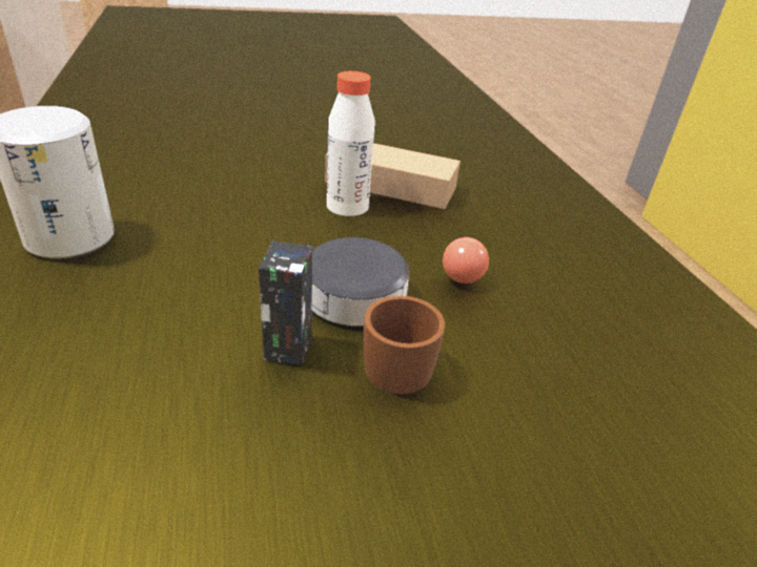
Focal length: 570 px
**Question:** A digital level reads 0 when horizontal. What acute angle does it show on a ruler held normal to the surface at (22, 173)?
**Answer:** 0 degrees.

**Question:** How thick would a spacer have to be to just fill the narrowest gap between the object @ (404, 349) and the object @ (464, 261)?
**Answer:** 3 in.

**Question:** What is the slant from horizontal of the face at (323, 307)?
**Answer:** 90 degrees.

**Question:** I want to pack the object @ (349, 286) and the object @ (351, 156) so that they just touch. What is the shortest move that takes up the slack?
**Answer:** 4 in.

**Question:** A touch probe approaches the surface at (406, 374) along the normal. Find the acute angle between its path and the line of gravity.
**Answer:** 86 degrees.

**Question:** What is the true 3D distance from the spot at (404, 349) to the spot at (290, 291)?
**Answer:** 3 in.

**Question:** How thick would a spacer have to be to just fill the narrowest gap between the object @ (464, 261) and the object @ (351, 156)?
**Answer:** 5 in.

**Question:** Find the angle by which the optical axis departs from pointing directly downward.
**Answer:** 54 degrees.

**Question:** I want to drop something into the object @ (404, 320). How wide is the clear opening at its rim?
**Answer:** 2 in.

